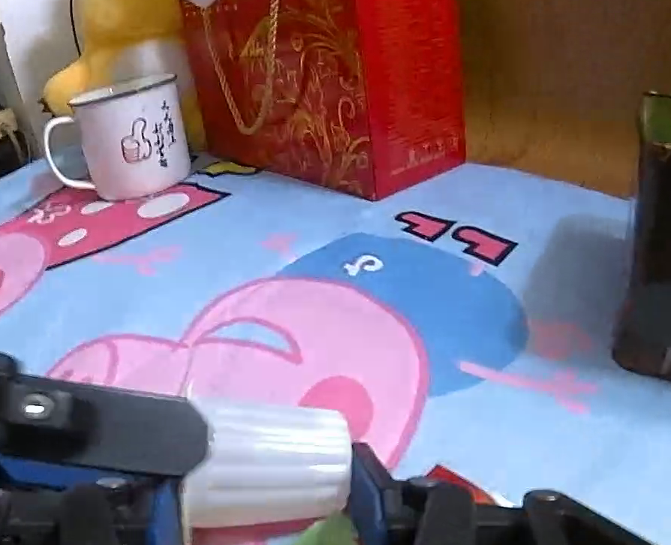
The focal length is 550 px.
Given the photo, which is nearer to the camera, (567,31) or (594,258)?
(594,258)

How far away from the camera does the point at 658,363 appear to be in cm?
18.2

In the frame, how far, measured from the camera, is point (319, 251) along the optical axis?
0.965ft

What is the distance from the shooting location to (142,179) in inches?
16.05

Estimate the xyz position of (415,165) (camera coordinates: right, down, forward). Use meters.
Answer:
(0.054, -0.072, 0.369)

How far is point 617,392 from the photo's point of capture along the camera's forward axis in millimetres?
180

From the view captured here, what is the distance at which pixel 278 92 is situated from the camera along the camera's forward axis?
37.9 centimetres

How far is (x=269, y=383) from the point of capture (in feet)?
0.674

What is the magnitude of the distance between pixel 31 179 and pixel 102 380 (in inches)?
14.97

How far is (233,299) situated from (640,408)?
7.25 inches

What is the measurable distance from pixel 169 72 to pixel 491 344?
0.367 meters

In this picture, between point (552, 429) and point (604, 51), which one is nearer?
point (552, 429)

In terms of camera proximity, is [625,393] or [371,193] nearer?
[625,393]

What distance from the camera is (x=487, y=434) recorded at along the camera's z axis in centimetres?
17.2

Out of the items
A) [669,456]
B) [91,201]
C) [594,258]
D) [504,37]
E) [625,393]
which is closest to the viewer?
[669,456]

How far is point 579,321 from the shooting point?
0.219 m

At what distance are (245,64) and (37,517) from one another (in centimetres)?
37.2

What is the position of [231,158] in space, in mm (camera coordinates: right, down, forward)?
(-86, -98, 463)

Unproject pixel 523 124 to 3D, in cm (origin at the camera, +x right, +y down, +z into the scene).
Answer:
(14.3, -11.3, 39.7)

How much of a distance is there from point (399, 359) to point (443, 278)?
6.4 centimetres

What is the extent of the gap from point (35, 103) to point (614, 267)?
2.294 feet

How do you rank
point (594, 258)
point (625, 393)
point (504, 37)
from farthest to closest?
point (504, 37) > point (594, 258) > point (625, 393)

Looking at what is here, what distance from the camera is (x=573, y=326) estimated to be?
0.216 metres
